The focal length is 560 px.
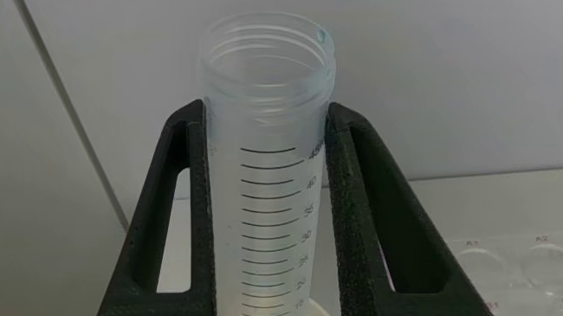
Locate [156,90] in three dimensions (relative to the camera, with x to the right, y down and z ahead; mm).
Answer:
(-80, -43, 349)

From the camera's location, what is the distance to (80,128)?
0.373 m

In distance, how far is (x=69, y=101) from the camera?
353 millimetres

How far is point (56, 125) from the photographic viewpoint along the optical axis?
14.65 inches

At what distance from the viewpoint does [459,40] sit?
0.336 m

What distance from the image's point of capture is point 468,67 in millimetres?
354

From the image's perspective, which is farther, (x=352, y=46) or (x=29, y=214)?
(x=29, y=214)

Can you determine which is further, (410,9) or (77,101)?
(77,101)

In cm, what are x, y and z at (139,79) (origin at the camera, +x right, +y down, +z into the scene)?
(-8.9, -4.9, 34.0)

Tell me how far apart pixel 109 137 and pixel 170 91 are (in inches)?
2.54

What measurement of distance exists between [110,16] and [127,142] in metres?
0.107

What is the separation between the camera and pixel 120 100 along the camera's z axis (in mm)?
354

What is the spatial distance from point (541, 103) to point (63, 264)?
44.1 cm

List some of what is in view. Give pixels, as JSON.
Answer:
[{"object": "clear graduated test tube", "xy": [268, 196]}]

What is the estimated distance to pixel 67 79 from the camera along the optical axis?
0.337 m

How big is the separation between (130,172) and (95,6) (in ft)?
0.487

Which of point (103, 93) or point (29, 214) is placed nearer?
point (103, 93)

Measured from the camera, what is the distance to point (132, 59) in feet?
1.074
